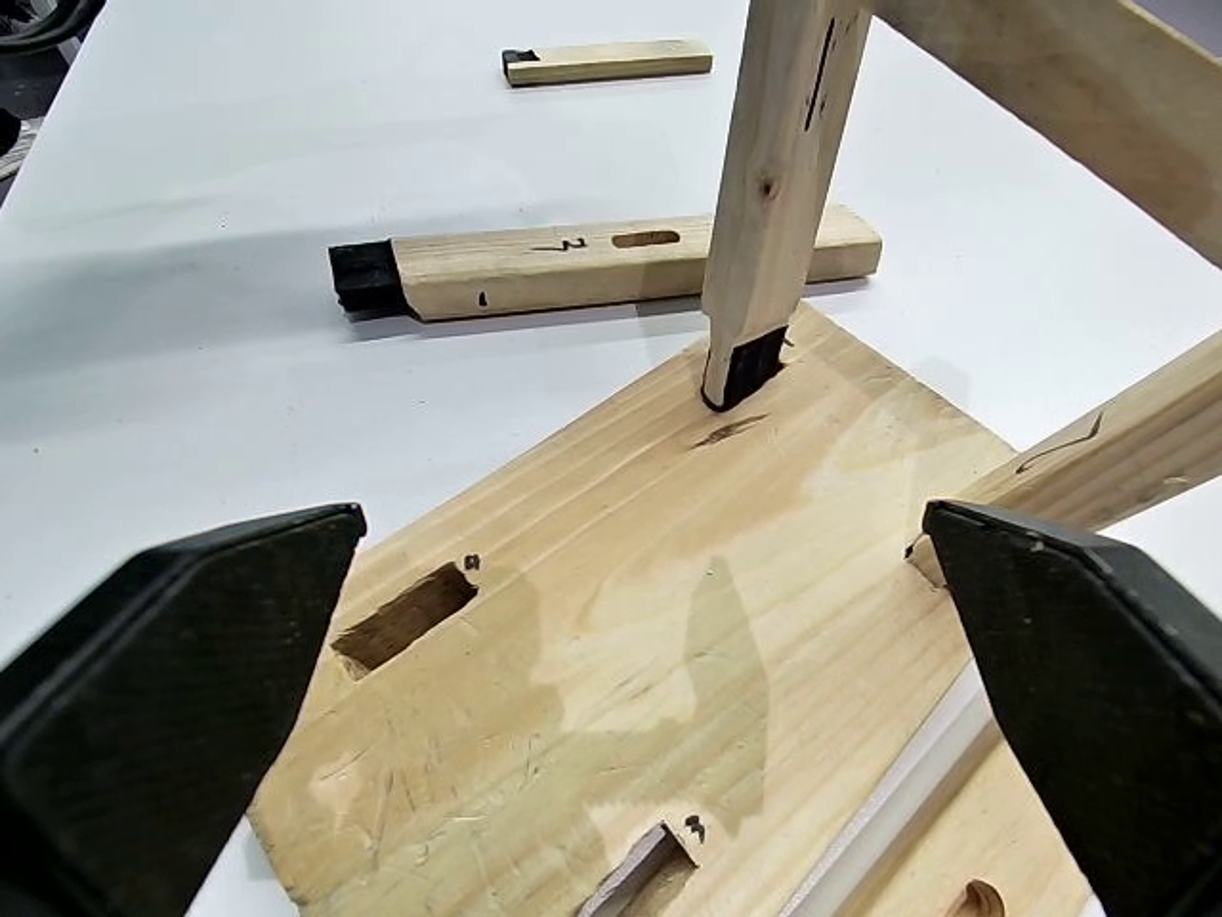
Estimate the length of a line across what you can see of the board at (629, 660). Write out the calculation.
Real size ≈ 14.3 cm
Opposite edges: (431, 513), (845, 820)
Size in the image = √((845 - 431)² + (820 - 513)²) = 515 px
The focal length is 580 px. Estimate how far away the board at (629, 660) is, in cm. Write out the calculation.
Depth = focal length · real size / size in the image = 580 · 14.3 / 515 = 16.1 cm
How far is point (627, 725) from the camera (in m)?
0.149
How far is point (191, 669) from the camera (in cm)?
6.2
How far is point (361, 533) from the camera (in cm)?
9.7
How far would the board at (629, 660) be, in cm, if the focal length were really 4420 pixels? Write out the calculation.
Depth = focal length · real size / size in the image = 4420 · 14.3 / 515 = 122.7 cm
